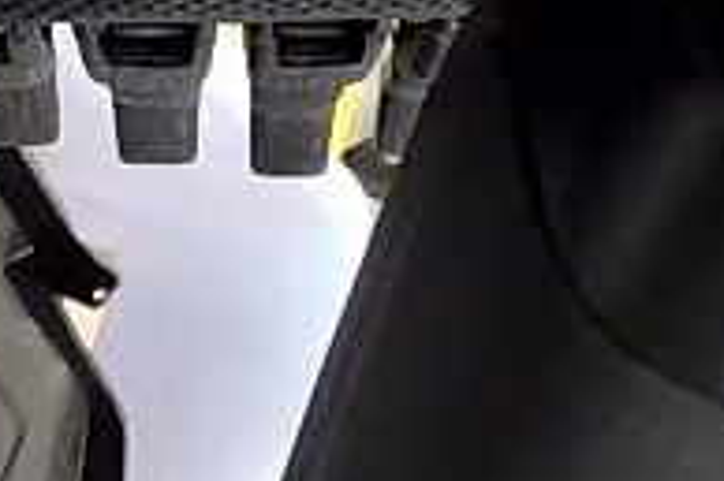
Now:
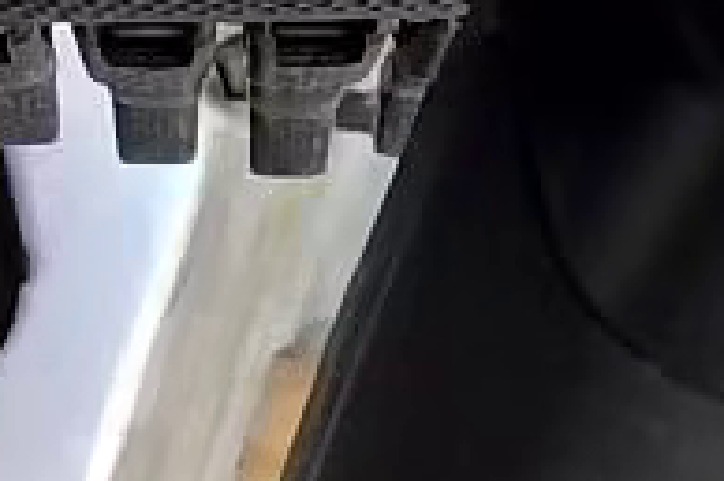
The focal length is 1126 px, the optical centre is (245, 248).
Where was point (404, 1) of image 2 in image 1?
on the gripper
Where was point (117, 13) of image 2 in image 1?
on the gripper
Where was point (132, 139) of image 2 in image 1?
on the gripper
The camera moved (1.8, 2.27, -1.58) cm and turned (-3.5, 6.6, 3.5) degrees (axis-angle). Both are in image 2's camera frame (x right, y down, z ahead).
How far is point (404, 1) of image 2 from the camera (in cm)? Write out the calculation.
Match in image 1: it moves with the camera, so can't triangulate
Depth by eye ~ 9.2 cm
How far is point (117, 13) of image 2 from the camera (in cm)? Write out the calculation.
Match in image 1: it moves with the camera, so can't triangulate
Depth by eye ~ 9.9 cm
